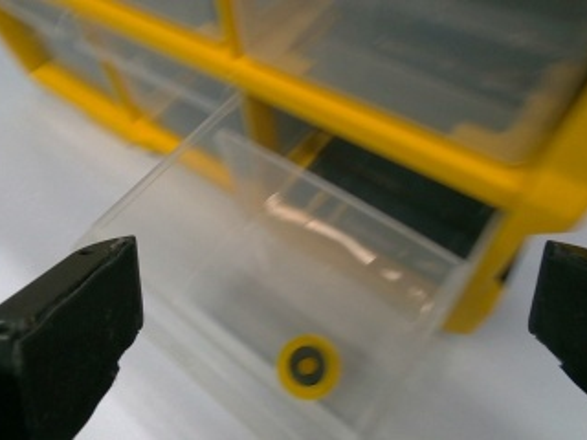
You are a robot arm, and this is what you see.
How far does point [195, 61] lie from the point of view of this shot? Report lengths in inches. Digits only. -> 7.0
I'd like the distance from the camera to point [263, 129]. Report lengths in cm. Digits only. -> 19.8
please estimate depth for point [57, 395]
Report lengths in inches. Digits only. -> 2.4
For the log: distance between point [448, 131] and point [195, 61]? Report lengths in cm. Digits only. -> 11.4
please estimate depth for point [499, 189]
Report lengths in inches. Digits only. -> 5.0
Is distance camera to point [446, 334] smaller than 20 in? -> yes
